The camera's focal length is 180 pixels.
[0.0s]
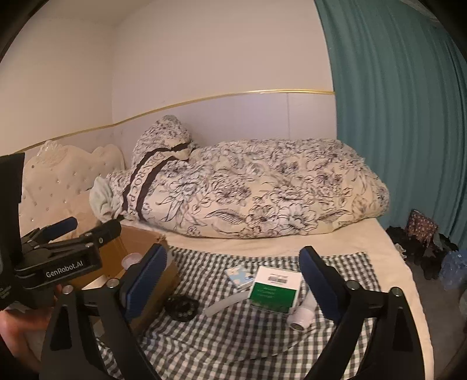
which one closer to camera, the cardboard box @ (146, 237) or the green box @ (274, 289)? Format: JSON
{"answer": "green box"}
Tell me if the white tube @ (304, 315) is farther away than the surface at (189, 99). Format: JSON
{"answer": false}
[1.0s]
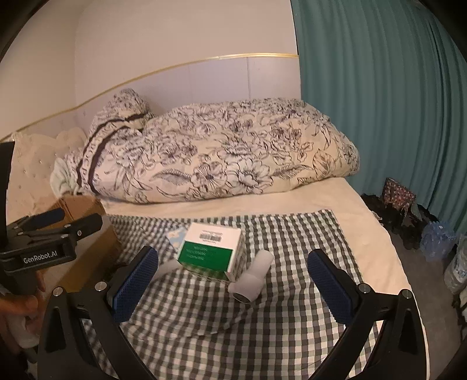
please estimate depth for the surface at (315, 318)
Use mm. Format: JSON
{"answer_mm": 208}
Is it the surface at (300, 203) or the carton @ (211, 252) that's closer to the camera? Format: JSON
{"answer": "carton @ (211, 252)"}
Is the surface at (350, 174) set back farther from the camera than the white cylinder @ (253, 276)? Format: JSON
{"answer": true}
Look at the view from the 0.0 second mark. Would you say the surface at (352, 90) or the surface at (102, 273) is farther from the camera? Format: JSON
{"answer": "surface at (352, 90)"}
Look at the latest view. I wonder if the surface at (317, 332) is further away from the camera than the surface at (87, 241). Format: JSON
{"answer": false}
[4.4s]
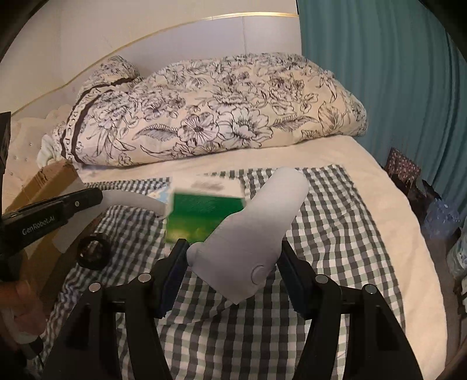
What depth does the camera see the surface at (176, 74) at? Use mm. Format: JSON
{"answer_mm": 539}
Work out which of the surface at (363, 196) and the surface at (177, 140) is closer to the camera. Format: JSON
{"answer": "surface at (363, 196)"}
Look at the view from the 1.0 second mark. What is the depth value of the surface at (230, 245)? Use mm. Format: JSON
{"answer_mm": 268}
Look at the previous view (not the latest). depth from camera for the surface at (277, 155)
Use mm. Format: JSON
{"answer_mm": 528}
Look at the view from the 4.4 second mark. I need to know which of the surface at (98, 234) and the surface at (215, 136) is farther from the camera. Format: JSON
{"answer": "surface at (215, 136)"}
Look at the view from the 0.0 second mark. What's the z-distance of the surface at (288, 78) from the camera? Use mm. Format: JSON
{"answer_mm": 984}
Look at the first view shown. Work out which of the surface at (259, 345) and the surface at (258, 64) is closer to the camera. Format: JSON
{"answer": "surface at (259, 345)"}
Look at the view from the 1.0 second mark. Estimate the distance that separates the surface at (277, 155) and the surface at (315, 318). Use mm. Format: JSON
{"answer_mm": 447}
